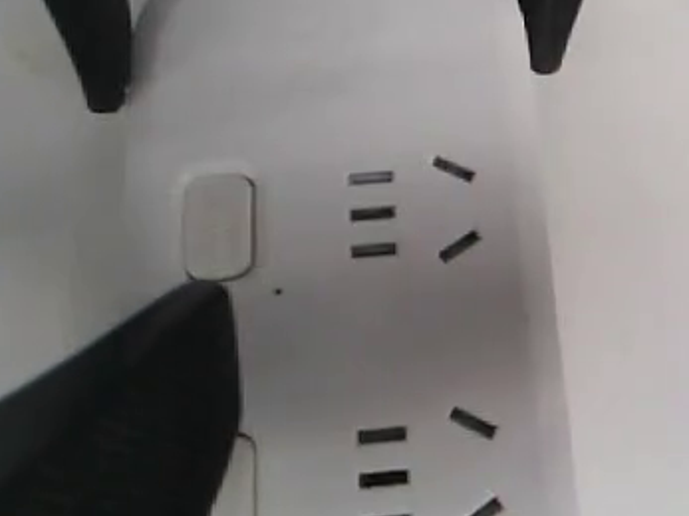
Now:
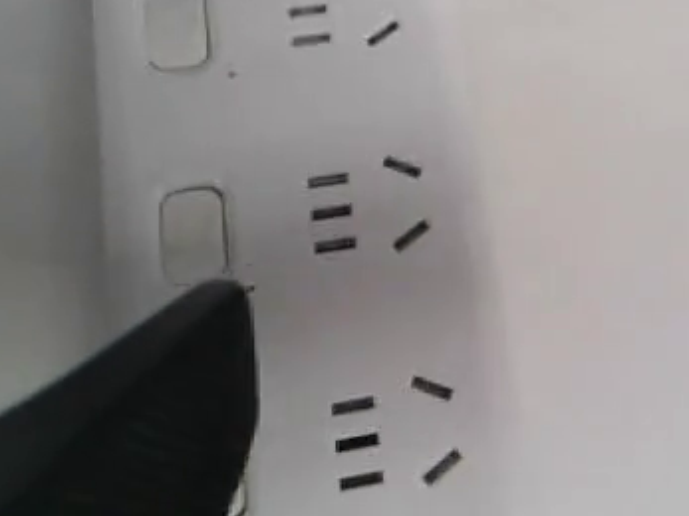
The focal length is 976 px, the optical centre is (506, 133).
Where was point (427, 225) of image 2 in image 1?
[494, 496]
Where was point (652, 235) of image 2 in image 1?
out of view
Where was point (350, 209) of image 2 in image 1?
[402, 470]
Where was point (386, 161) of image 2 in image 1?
[449, 410]
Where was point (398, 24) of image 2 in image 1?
[475, 236]
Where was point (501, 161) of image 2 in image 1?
[584, 386]
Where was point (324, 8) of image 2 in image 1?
[390, 212]
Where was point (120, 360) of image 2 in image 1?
on the gripper
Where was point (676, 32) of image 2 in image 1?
out of view
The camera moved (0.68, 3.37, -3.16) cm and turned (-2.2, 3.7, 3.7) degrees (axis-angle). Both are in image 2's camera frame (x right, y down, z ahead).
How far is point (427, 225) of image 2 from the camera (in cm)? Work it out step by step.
In image 1: (494, 496)
Lens distortion: small
Without the rotation = (494, 496) rotated by (2.2, -3.7, -3.7) degrees = (453, 457)
Disparity in y = 457 − 225 = 232 px
Pixels from centre = 457 − 133 = 324 px
Depth = (focal length × move down − pixels from centre × move ahead) ÷ disparity = (976 × 3.37 − 324 × (-3.16)) ÷ 232 = (3289.12 − (-1023.84)) ÷ 232 = 4312.96 ÷ 232 = 18.6 cm
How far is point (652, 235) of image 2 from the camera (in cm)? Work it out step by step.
In image 1: out of view, so can't triangulate
Depth by eye ≈ 21.9 cm
